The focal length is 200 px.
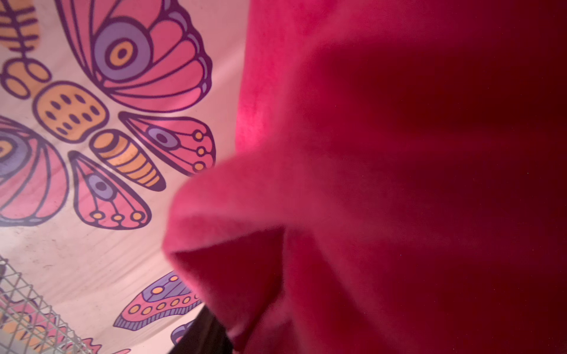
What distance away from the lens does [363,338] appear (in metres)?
0.063

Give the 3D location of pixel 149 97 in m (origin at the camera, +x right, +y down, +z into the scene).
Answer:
(-0.081, -0.045, 0.127)

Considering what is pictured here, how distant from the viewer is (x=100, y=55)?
0.108 meters

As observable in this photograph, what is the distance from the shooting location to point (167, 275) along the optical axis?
0.705ft

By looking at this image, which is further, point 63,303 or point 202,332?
point 63,303

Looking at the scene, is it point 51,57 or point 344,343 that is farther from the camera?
point 51,57

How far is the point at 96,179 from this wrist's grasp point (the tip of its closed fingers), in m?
0.139

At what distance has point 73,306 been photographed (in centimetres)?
18.3

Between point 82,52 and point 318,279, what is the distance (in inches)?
6.11

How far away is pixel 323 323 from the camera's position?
0.066 meters

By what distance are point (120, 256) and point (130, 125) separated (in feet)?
0.389

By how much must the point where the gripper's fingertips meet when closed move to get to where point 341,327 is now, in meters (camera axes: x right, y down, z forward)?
(0.021, -0.004, -0.032)

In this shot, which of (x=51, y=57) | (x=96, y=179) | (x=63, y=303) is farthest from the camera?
(x=63, y=303)

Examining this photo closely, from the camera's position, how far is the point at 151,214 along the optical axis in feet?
0.556

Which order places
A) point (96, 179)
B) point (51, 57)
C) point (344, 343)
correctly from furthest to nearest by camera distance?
point (96, 179)
point (51, 57)
point (344, 343)

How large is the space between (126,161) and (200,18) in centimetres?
10.2

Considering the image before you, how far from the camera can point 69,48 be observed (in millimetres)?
102

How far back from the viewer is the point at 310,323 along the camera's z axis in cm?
6.6

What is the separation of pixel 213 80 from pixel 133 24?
48 mm

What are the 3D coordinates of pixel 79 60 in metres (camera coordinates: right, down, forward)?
(-0.104, -0.056, 0.106)

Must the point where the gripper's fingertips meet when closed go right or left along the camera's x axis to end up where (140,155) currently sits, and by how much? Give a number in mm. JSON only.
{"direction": "left", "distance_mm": 96}

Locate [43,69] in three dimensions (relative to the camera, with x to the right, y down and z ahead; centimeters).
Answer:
(-11.9, -5.0, 10.2)

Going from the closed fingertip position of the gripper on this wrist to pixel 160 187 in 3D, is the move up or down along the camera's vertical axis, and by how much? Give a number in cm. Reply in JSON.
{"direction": "up", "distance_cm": 4.0}

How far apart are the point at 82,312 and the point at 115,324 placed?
4.4 centimetres

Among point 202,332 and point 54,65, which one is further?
point 54,65

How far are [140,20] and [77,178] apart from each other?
0.104 m

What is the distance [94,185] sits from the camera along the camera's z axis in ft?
0.457
